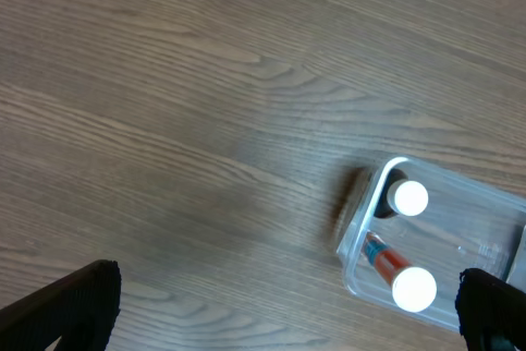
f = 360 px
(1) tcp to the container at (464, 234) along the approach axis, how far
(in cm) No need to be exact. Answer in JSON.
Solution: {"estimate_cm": 27}
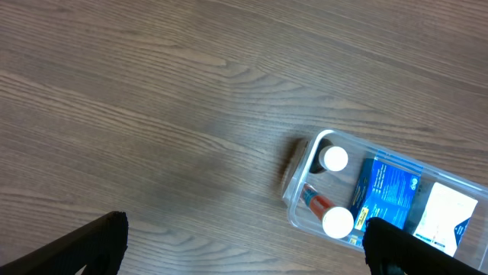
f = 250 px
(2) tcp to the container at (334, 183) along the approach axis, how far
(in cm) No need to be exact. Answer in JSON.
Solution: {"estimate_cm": 27}
